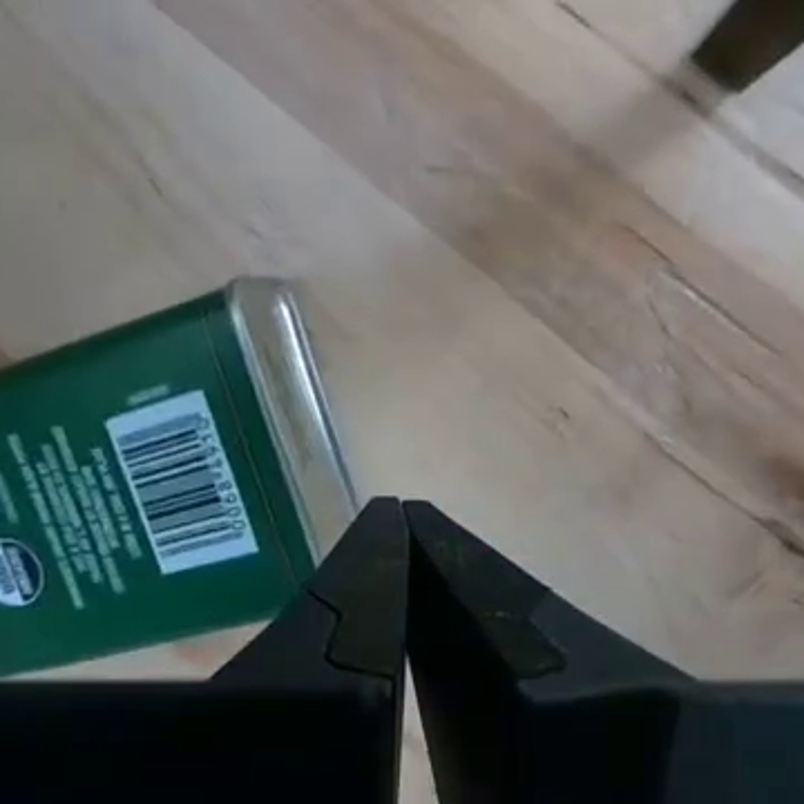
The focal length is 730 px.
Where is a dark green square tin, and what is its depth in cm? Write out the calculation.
Position in the image: (115, 479)
Edges: (70, 344), (178, 637)
Apparent span = √((178 − 70)² + (637 − 344)²) = 312 px
Physical span ≈ 5.5 cm
Depth = focal length × physical span ÷ apparent span = 730 × 5.5 ÷ 312 = 12.9 cm
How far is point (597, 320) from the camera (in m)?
0.134
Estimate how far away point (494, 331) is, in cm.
13.9
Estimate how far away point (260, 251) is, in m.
0.145
